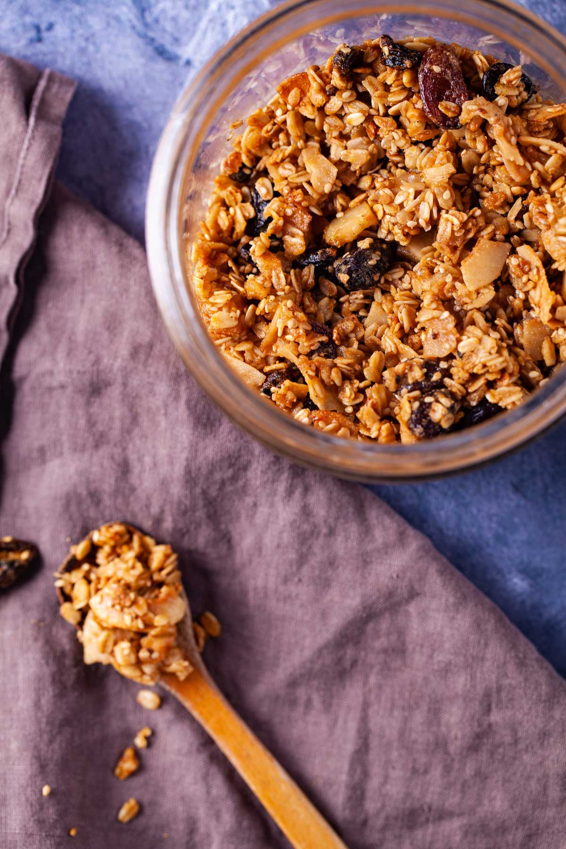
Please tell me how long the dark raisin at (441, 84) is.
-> 0.019 m
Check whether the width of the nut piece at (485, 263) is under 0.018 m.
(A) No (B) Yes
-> (B) Yes
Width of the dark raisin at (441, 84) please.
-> 0.010 m
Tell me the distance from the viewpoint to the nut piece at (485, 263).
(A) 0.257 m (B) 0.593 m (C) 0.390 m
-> (A) 0.257 m
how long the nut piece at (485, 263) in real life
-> 0.012 m
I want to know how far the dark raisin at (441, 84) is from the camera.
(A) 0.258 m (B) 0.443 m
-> (A) 0.258 m
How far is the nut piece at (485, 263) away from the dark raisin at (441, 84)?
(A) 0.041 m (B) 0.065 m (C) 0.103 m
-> (A) 0.041 m
